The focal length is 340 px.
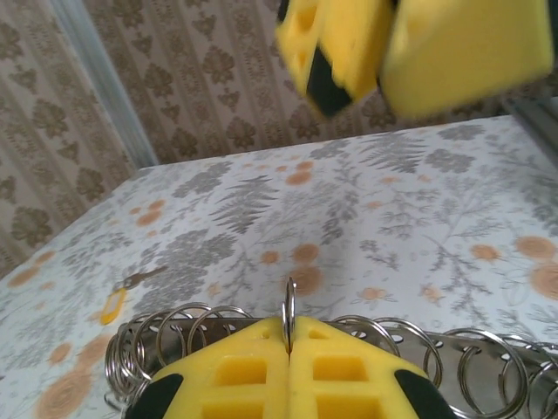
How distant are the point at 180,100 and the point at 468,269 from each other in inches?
24.53

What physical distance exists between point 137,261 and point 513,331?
39.4cm

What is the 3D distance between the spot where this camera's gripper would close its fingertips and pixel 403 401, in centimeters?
4.4

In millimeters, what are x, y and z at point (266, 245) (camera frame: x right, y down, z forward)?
(-18, 40, 385)

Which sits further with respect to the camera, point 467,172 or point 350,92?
point 467,172

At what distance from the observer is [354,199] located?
41.9 cm

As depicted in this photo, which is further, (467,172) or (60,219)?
(60,219)

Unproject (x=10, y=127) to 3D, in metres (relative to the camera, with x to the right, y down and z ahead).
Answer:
(-0.441, -0.135, 0.546)

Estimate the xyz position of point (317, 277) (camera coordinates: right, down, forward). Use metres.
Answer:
(0.034, 0.063, 0.321)

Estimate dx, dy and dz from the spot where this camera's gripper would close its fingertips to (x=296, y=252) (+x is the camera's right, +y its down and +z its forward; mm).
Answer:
(13, 11, 267)

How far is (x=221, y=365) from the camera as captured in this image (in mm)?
69

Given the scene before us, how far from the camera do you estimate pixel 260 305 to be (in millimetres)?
308

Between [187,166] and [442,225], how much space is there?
502 millimetres

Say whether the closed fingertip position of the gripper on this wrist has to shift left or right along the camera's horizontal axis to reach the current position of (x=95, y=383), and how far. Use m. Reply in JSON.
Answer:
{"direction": "left", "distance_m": 0.157}

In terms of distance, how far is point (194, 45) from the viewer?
24.84 inches

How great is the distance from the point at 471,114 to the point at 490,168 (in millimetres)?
221

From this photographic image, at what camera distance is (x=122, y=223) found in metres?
0.536

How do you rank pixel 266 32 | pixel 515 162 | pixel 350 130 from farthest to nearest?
pixel 350 130 → pixel 266 32 → pixel 515 162

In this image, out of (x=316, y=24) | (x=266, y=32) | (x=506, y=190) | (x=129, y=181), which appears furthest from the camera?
(x=129, y=181)

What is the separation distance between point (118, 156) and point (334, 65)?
2.470ft

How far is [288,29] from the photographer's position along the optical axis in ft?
0.375

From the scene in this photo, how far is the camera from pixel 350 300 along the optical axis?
286 millimetres

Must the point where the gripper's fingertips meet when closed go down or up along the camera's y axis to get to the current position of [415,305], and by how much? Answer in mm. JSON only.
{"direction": "down", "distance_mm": 40}

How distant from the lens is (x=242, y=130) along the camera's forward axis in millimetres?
704

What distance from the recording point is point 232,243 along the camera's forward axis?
406 millimetres

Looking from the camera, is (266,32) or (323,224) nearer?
(323,224)

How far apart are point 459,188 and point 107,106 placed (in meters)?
0.695
